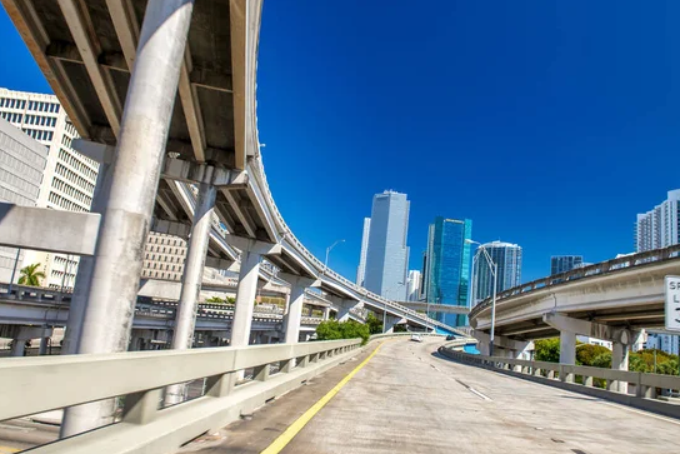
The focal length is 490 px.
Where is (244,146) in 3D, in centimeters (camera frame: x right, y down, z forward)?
(-465, -388, 2388)

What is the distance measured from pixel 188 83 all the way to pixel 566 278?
2722 cm

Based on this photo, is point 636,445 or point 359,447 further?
point 636,445

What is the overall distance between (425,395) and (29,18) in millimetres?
16850

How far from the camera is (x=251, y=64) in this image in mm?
16505

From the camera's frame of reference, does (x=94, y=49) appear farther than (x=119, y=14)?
Yes

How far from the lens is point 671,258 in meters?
23.4

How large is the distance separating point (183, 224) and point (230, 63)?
28.7 metres

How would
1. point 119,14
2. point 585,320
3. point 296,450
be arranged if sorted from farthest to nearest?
point 585,320, point 119,14, point 296,450

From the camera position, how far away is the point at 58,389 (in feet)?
9.78

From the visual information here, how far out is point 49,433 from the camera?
12166mm

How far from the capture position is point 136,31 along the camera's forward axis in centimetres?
1537

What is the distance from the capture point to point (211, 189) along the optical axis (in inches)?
1027

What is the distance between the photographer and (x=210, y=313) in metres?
66.8

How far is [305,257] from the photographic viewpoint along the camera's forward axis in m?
53.5

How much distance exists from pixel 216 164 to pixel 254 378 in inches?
756

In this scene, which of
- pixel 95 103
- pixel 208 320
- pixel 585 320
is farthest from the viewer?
pixel 208 320

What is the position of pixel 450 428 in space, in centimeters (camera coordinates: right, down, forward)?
(172, 313, 770)

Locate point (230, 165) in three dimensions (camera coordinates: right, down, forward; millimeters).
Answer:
(-5776, -3228, 25927)

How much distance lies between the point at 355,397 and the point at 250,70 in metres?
11.5

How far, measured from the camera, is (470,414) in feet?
31.1

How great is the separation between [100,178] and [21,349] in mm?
24901

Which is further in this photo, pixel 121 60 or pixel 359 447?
pixel 121 60
